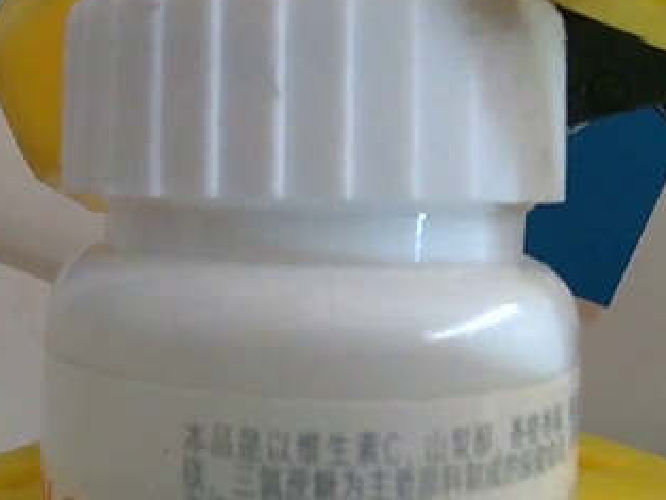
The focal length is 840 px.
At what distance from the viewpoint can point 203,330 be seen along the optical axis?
51 millimetres

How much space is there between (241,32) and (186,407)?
0.02 meters

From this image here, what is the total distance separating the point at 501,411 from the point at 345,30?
1.01 inches

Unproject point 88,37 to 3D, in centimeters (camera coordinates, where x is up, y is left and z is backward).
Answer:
(1.5, 1.8, -5.8)

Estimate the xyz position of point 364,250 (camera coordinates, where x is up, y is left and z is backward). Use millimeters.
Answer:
(0, -2, -52)

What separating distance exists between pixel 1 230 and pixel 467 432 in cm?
73.1

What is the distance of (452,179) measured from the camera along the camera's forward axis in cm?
5.3

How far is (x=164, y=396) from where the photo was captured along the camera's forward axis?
0.169 ft

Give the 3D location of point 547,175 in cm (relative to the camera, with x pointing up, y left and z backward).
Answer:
(0.5, -1.5, -6.0)

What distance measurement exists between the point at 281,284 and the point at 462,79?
1.7 cm

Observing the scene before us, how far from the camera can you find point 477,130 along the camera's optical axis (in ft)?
0.18

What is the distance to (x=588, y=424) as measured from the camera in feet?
2.37

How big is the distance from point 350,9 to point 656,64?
90 mm

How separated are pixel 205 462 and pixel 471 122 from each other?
0.087ft

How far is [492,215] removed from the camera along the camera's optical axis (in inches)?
2.25

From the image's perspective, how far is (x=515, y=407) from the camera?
5.5cm

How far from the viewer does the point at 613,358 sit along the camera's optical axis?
2.310 feet

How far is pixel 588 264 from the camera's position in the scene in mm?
684
